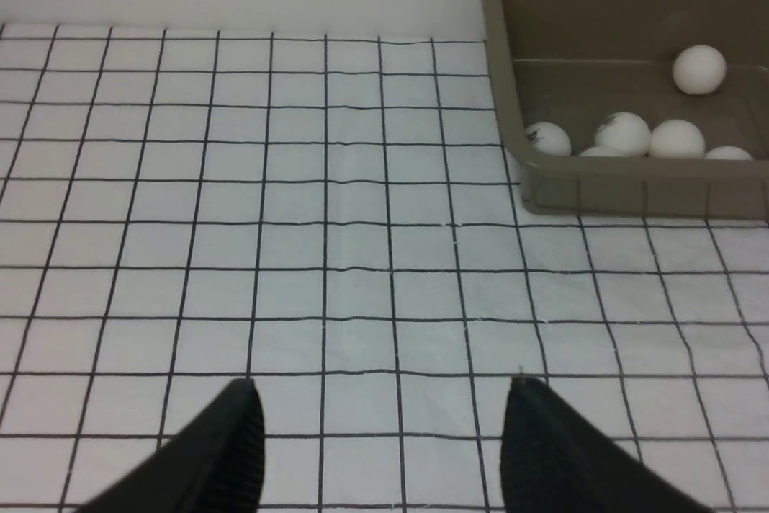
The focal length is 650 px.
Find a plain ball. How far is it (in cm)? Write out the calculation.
Pixel: (698, 70)
Edge pixels: (699, 45), (699, 94)
Span in pixels = 94 − 45 = 49 px
Real span ≈ 4.0 cm
Distance from the camera = focal length × real span ÷ span in pixels = 650 × 4.0 ÷ 49 = 53.1 cm
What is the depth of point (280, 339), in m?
0.433
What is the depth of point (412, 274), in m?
0.465
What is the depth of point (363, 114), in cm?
54.6
